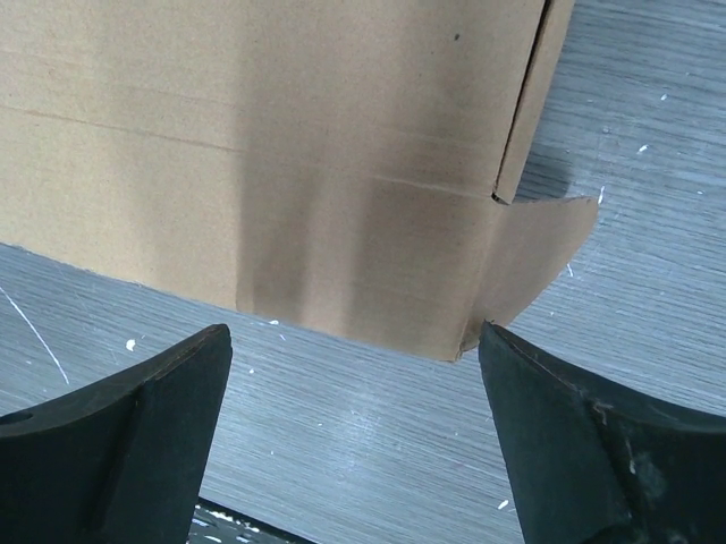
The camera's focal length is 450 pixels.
1. How much further along its pointing direction must the tool tip go to reach the level of the box at (306, 163), in millimetres?
Roughly 20 mm
2. Follow the gripper's pointing line: does it get within 41 mm of the box at (306, 163)?
No
